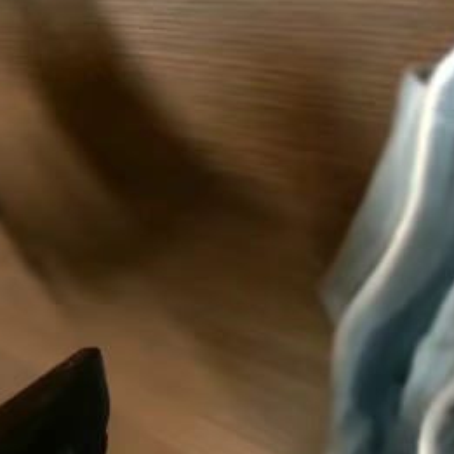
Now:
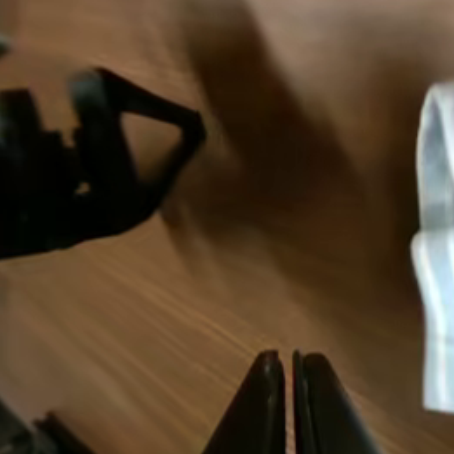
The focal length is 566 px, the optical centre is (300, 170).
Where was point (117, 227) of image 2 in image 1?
moved
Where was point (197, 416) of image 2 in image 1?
out of view
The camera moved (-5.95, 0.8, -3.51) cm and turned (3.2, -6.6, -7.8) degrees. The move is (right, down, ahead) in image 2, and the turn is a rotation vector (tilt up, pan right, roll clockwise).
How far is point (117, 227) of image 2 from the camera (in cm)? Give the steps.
Same point in image 1: it moved, so can't triangulate
Depth ~ 22.3 cm
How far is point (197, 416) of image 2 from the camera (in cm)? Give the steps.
Same point in image 1: out of view, so can't triangulate
Depth ~ 38.4 cm
